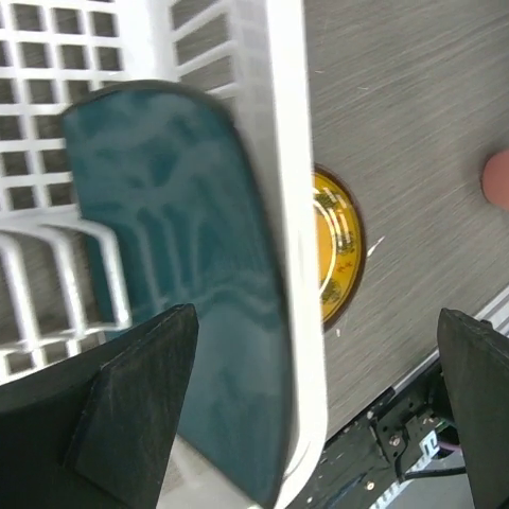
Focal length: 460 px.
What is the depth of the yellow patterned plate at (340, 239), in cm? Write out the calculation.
True size ≈ 11.3 cm
Edge pixels: (337, 178), (345, 308)
Apparent size = √((345 - 337)² + (308 - 178)²) = 130 px
Depth = focal length · true size / apparent size = 460 · 11.3 / 130 = 40.0 cm
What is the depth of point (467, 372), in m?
0.118
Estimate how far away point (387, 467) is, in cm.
50.2
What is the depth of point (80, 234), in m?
0.296
